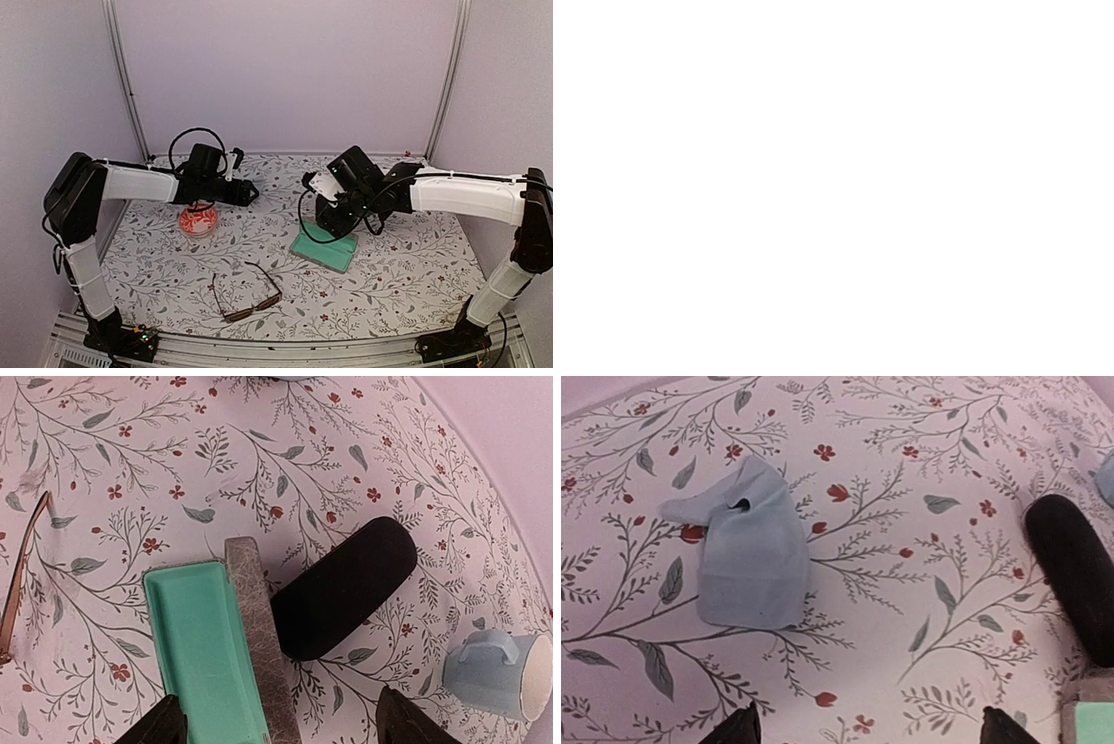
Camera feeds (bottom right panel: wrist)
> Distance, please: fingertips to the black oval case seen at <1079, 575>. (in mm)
The black oval case seen at <1079, 575> sits 212 mm from the gripper's fingertips.
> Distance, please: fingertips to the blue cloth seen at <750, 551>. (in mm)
The blue cloth seen at <750, 551> sits 138 mm from the gripper's fingertips.
